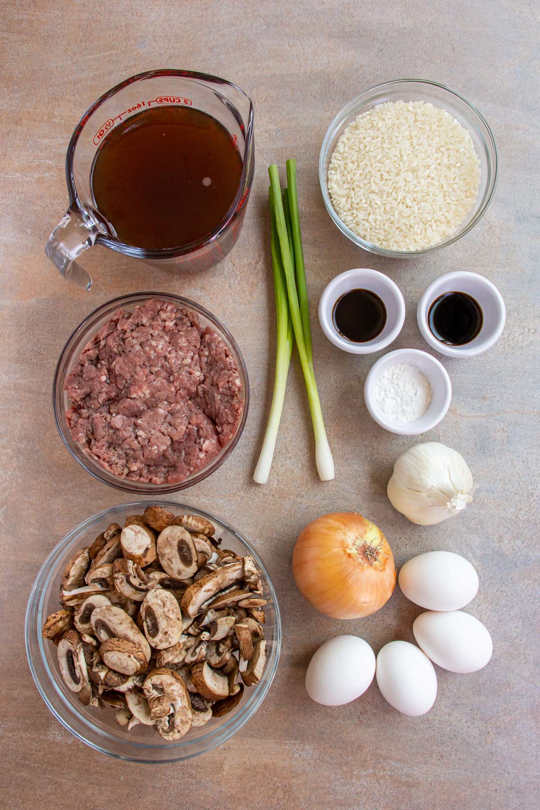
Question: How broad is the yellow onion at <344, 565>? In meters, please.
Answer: 0.08 metres

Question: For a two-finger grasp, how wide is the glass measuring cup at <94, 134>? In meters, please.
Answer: 0.13 metres

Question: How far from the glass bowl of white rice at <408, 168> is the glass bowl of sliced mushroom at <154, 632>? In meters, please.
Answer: 0.36 metres

